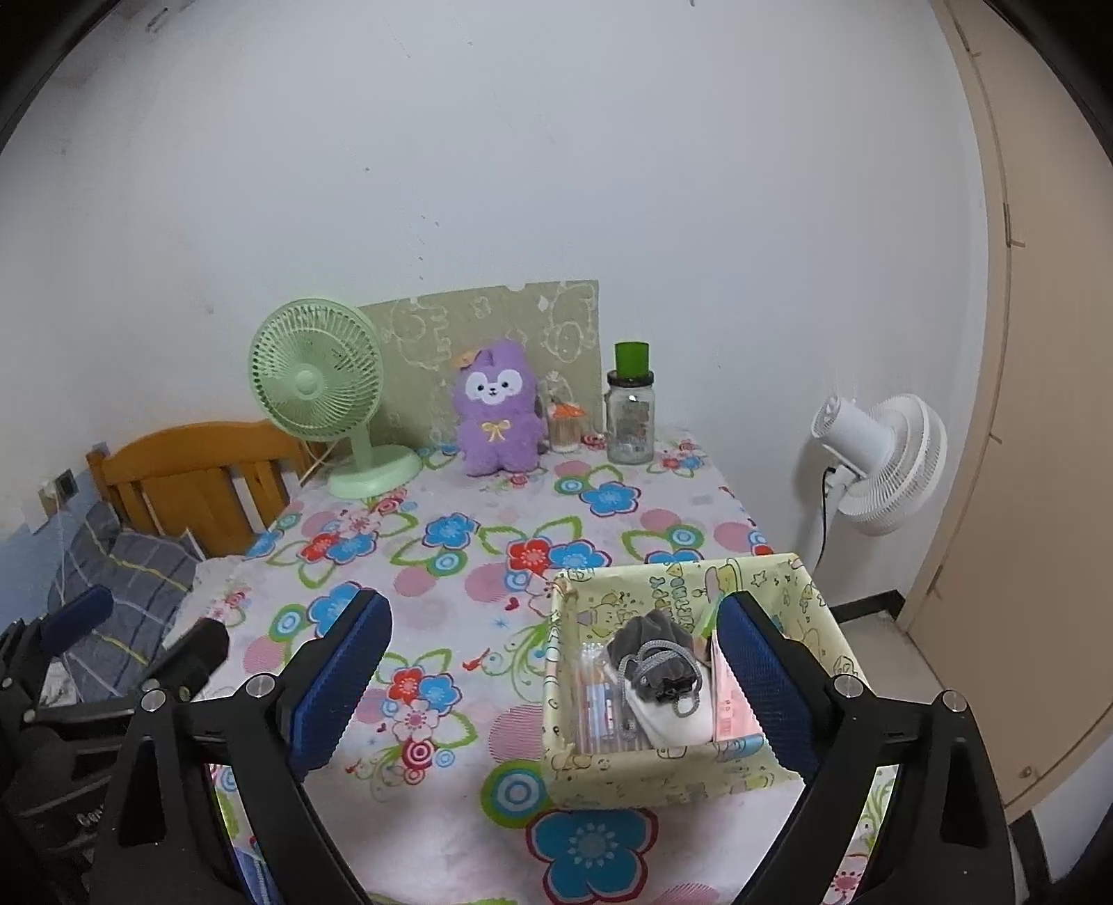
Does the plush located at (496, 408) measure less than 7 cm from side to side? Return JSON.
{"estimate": false}
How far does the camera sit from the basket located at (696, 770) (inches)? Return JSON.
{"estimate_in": 7.1}
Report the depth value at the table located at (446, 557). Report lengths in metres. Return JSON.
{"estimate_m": 0.495}
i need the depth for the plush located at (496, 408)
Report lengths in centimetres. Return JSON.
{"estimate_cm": 65.3}
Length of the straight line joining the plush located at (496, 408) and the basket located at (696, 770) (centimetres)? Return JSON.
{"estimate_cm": 56.5}
